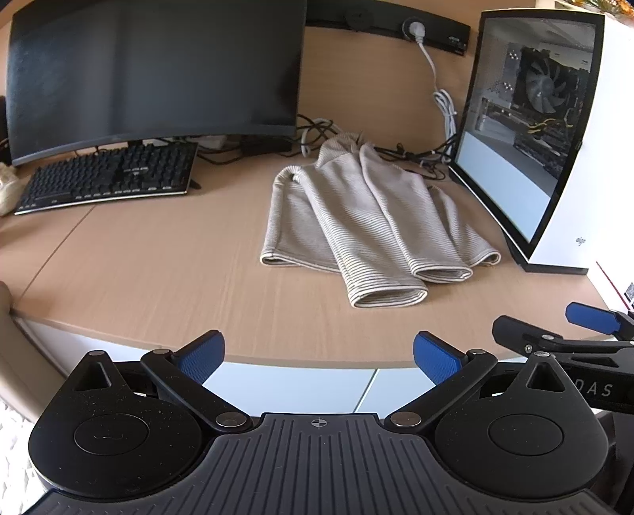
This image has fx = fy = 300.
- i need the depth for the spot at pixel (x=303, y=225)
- 40.6 cm
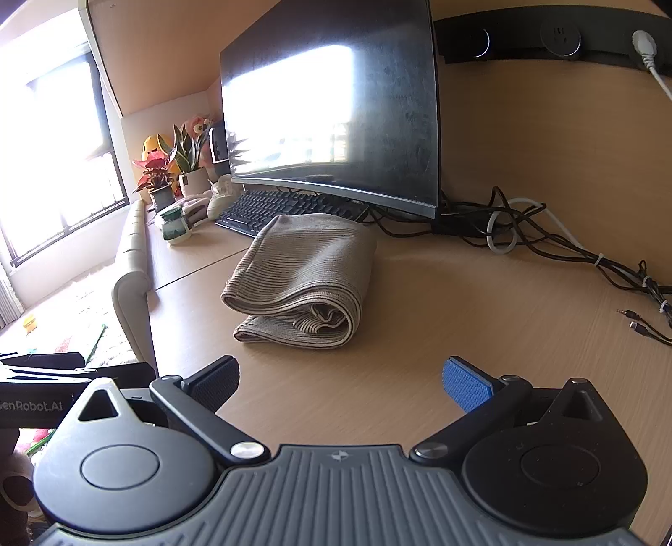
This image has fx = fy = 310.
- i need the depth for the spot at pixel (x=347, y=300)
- 28.8 cm
